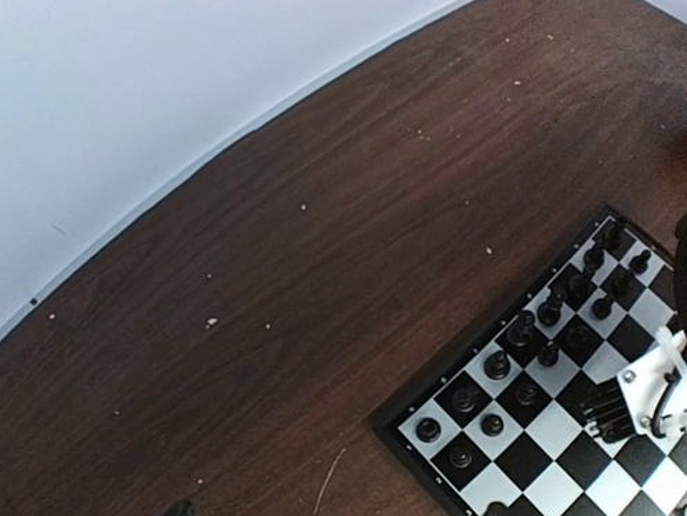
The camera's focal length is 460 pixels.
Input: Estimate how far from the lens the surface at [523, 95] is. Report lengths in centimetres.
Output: It's 46.9 cm away.
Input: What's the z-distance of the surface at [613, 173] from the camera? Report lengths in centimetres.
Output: 40.0 cm from the camera.
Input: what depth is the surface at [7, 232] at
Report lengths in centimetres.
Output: It's 41.9 cm away.
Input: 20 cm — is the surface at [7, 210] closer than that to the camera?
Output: nope
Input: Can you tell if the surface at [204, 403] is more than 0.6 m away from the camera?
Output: nope
